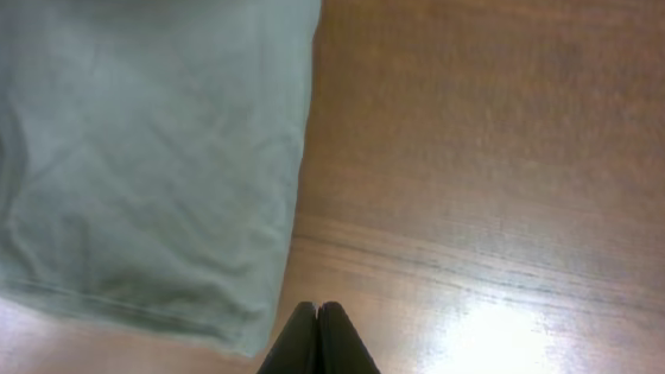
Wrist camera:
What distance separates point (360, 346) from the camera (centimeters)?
The depth is 7.0 centimeters.
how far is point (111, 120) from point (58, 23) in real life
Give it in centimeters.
They're about 7.0 centimeters apart.
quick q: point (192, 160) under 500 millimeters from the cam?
yes
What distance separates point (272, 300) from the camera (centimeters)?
Somewhere near 27.6 centimeters.
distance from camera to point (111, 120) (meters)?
About 0.253 meters from the camera.
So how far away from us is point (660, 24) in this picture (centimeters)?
The camera is 22.1 centimeters from point (660, 24).
